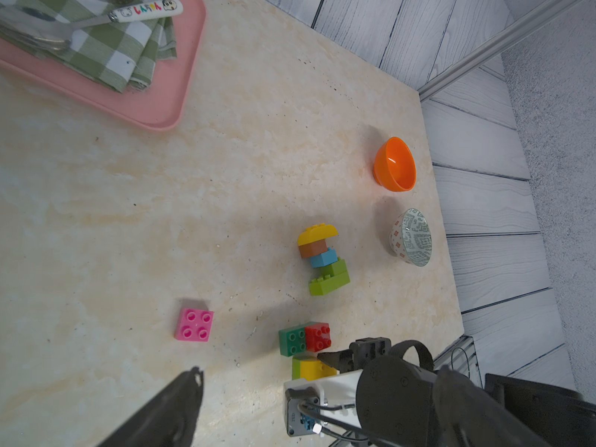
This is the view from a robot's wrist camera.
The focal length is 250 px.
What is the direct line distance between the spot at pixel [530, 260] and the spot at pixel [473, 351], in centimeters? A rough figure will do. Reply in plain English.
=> The spot at pixel [530, 260] and the spot at pixel [473, 351] sit about 28 centimetres from each other.
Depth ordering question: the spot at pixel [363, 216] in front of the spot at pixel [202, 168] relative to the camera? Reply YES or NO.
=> NO
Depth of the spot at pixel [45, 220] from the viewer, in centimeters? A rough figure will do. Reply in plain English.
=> The photo places the spot at pixel [45, 220] at a depth of 24 centimetres.
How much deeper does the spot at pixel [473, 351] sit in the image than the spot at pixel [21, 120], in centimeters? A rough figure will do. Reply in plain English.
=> Depth-wise, the spot at pixel [473, 351] exceeds the spot at pixel [21, 120] by 42 centimetres.
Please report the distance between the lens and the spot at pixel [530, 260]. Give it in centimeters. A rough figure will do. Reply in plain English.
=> The distance from the camera to the spot at pixel [530, 260] comes out to 60 centimetres.
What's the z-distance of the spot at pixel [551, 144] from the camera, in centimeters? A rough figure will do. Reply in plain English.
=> The spot at pixel [551, 144] appears at a camera distance of 59 centimetres.
